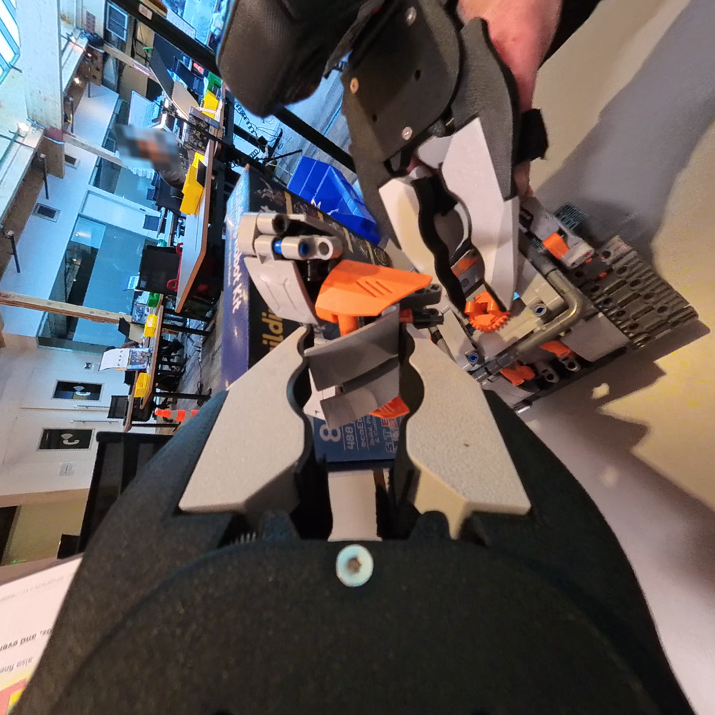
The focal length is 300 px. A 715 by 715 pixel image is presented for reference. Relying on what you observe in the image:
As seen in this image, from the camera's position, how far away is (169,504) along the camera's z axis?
62 mm

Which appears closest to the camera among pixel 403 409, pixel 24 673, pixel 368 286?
pixel 368 286

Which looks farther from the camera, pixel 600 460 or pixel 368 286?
pixel 600 460

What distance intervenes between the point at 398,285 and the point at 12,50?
27.585ft

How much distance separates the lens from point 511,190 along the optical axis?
0.483 feet

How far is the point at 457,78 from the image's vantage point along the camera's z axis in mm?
136

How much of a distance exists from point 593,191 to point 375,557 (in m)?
0.346

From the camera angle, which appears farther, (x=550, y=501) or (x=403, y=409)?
(x=403, y=409)

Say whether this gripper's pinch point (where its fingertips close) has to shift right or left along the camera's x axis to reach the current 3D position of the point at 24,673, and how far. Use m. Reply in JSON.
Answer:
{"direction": "left", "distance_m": 0.229}

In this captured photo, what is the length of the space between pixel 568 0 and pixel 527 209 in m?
0.095

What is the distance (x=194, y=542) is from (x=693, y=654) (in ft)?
0.993

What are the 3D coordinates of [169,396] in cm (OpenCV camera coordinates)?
(-236.9, 49.5, 378.3)

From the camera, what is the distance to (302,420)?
0.083 meters

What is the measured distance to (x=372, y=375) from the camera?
0.417 feet

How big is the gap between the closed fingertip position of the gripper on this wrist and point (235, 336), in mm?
144

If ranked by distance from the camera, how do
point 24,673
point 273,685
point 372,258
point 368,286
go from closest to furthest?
point 273,685 → point 368,286 → point 24,673 → point 372,258

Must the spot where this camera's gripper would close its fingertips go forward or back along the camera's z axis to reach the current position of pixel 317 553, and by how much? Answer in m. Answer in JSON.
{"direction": "back", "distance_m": 0.101}

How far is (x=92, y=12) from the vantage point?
4.795 meters

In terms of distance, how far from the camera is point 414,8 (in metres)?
0.133

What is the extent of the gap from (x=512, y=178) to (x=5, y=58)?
8256 millimetres

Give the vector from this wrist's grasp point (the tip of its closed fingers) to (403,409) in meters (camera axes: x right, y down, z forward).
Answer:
(0.025, 0.044, 0.009)

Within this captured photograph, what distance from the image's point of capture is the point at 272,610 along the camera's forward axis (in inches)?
1.74

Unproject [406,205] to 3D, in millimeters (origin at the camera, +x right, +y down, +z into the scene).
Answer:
(30, -93, 184)

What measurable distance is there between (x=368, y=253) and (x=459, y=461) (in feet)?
1.288

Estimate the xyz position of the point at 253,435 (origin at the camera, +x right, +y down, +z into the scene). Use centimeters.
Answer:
(-2.7, 2.0, 7.7)

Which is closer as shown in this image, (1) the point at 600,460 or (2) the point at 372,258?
(1) the point at 600,460

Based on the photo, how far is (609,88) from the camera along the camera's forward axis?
0.268 metres
